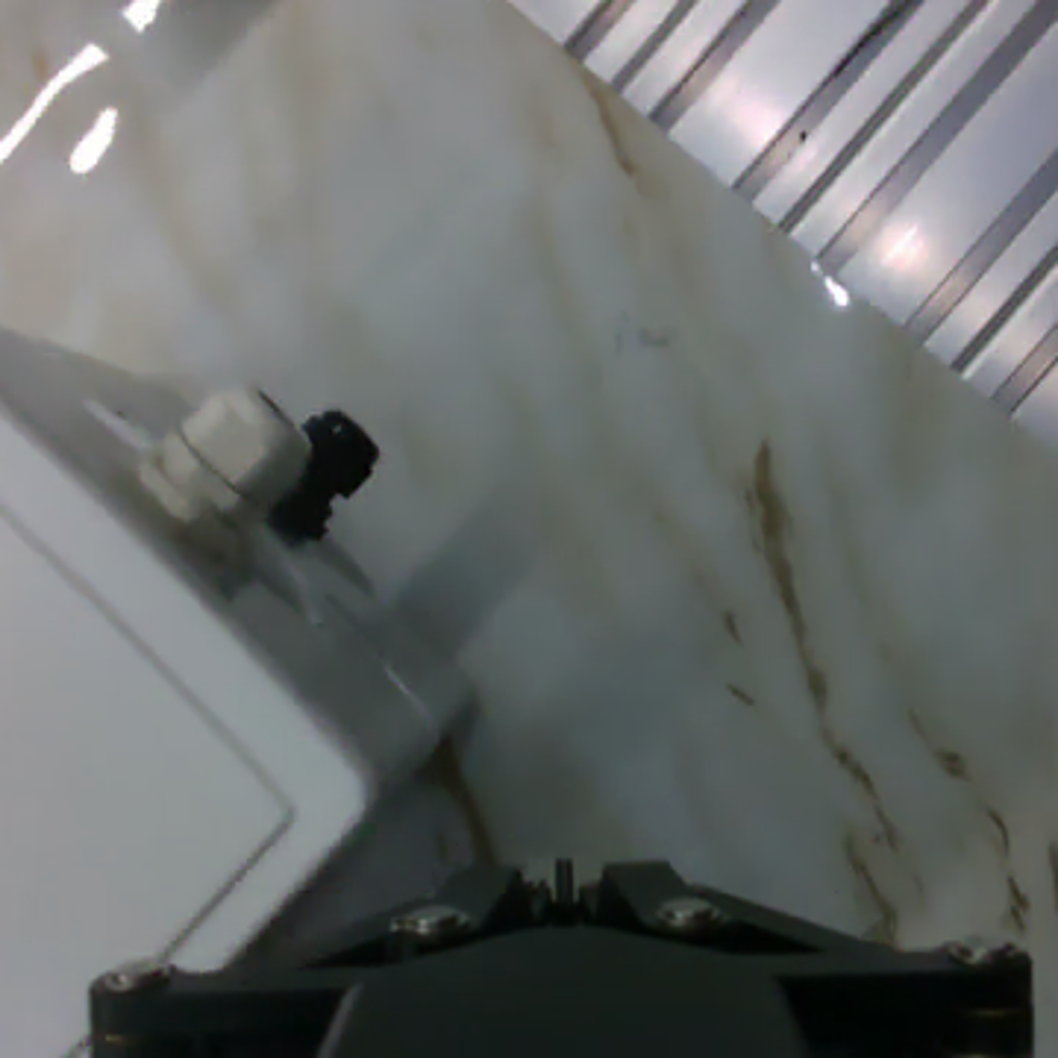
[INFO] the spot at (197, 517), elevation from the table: 16.7 cm
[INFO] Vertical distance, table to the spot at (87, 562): 19.8 cm
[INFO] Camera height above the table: 46.8 cm
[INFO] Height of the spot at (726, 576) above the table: 0.0 cm
